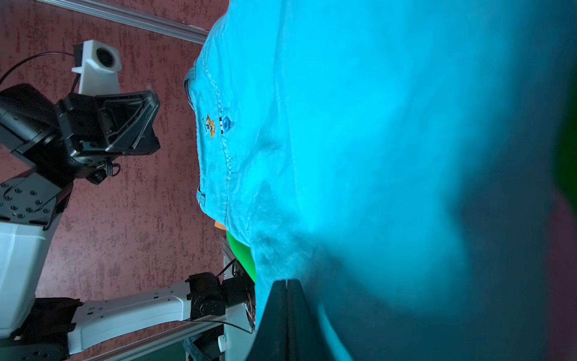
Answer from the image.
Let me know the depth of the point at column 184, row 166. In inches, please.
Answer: 29.5 inches.
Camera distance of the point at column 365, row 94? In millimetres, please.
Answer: 62 millimetres.
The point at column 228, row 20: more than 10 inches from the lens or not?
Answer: No.
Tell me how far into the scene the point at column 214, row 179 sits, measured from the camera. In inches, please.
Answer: 10.4 inches.
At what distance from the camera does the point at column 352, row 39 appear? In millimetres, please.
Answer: 62 millimetres.
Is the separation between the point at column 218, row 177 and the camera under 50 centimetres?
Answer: Yes.
